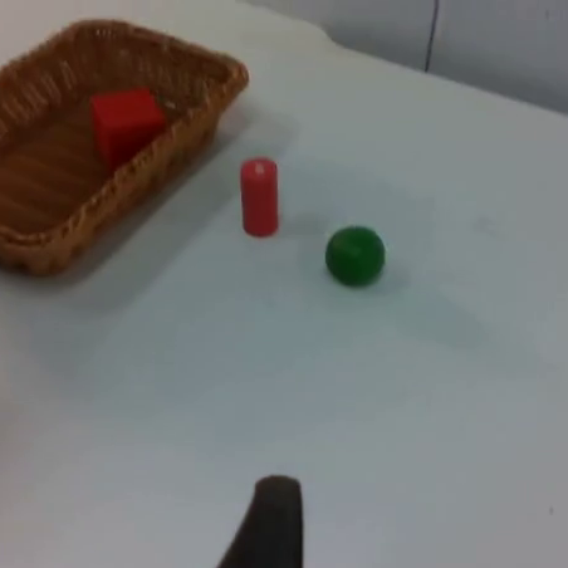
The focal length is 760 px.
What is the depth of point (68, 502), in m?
0.458
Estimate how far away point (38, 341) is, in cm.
54.7
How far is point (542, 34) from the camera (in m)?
0.756
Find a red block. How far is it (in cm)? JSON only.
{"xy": [128, 118], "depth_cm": 63.3}
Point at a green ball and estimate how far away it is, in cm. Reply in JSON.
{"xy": [355, 251], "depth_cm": 55.9}
